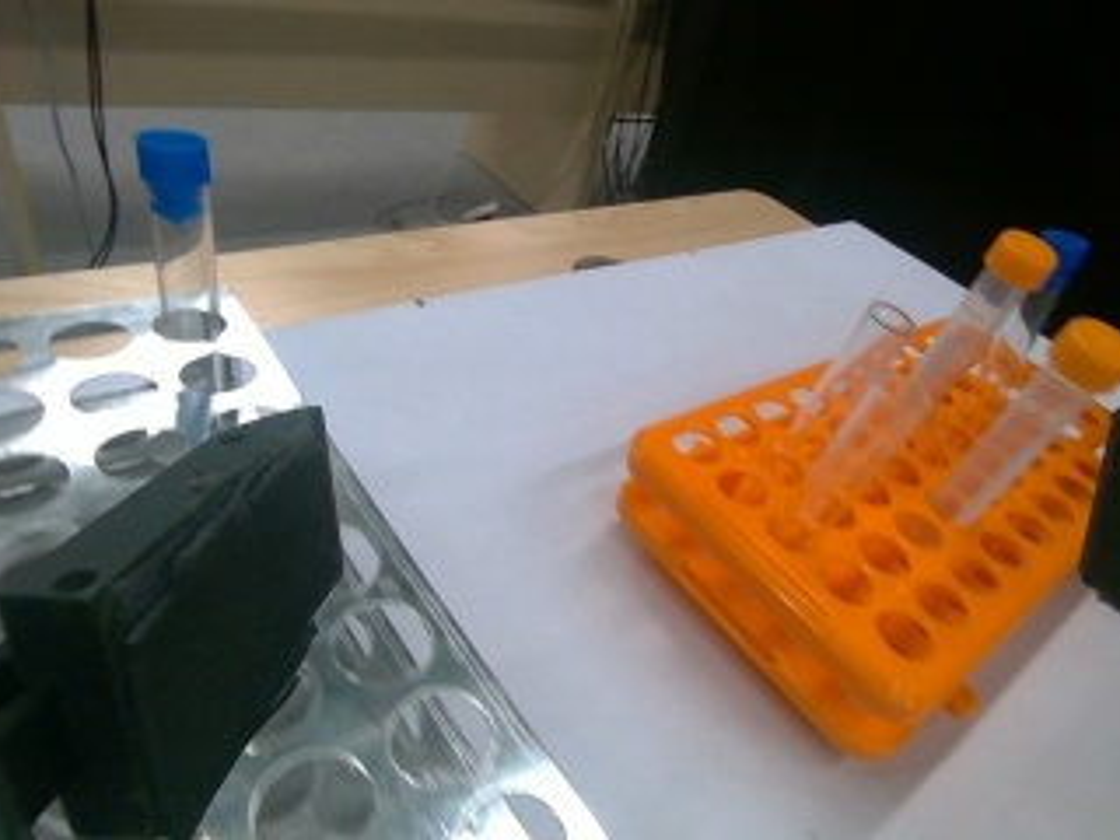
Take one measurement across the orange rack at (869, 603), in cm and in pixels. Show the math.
Physical size: about 14.7 cm
Opposite edges: (619, 502), (1047, 593)
Apparent size = sqrt((1047 - 619)^2 + (593 - 502)^2) = 438 px
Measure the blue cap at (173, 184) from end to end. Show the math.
Physical size: about 2.3 cm
Opposite edges: (173, 131), (173, 222)
Apparent size = 222 - 131 = 91 px
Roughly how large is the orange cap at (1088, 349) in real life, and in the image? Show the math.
Physical size: about 2.1 cm
Opposite edges: (1064, 325), (1118, 379)
Apparent size = sqrt((1118 - 1064)^2 + (379 - 325)^2) = 76 px
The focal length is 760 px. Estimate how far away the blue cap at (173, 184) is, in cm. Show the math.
Depth = focal length * physical size / apparent size = 760 * 2.3 / 91 = 19.2 cm
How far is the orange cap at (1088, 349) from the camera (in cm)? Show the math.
Depth = focal length * physical size / apparent size = 760 * 2.1 / 76 = 21.0 cm
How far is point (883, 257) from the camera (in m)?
0.578
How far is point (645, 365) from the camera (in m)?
0.385
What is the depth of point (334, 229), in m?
1.763
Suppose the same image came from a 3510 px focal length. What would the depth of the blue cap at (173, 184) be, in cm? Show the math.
Depth = focal length * physical size / apparent size = 3510 * 2.3 / 91 = 88.7 cm
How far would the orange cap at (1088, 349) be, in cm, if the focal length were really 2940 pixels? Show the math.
Depth = focal length * physical size / apparent size = 2940 * 2.1 / 76 = 81.2 cm
